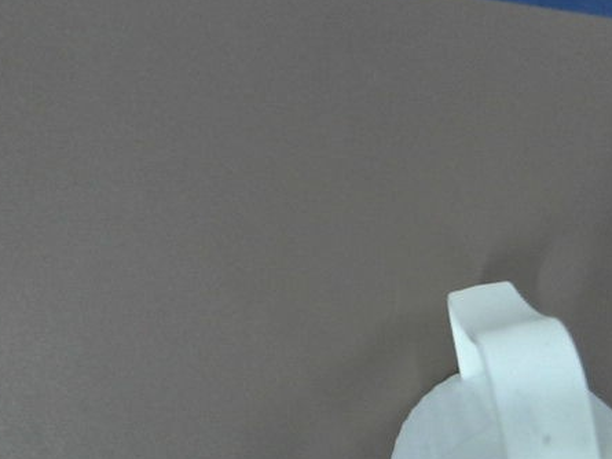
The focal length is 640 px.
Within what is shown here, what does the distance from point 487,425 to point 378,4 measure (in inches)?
5.12

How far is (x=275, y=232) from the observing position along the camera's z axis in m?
0.210

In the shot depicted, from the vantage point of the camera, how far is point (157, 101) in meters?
0.211

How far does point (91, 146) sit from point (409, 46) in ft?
0.352

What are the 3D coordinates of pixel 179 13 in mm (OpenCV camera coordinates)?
(-40, -68, 208)

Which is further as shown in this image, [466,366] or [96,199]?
[96,199]

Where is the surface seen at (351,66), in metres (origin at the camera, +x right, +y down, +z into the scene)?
(0.014, -0.051, 0.203)

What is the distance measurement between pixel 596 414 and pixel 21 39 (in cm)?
20.7

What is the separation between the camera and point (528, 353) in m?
0.128

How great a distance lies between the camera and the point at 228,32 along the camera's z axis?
0.678 feet

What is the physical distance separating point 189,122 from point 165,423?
101 mm

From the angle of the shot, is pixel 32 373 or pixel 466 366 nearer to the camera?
pixel 466 366

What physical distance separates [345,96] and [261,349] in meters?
0.087

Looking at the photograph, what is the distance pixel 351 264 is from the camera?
0.208 m

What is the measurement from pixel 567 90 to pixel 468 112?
31 mm

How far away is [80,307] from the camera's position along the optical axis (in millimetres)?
220

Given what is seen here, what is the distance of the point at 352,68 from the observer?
0.203 m

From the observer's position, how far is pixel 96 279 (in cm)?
21.8

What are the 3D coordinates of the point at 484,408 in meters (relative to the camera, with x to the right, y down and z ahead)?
(0.043, 0.043, 0.148)

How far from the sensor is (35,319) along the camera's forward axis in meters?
0.222
